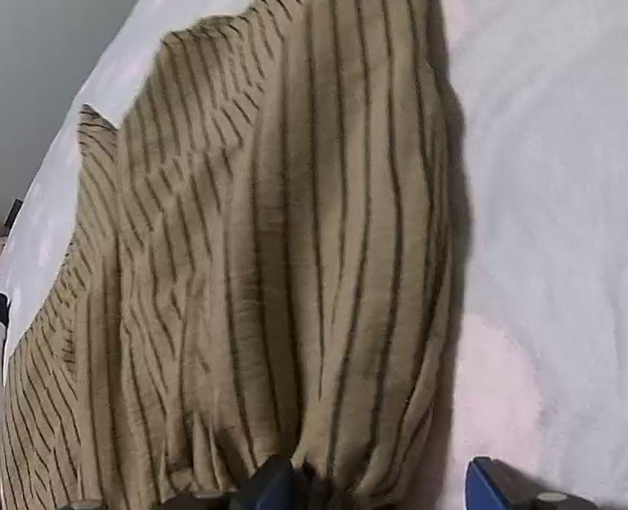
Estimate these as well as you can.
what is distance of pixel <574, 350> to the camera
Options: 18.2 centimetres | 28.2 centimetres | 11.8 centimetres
11.8 centimetres
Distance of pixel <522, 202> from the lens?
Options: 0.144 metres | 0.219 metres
0.144 metres
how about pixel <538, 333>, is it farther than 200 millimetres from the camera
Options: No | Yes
No
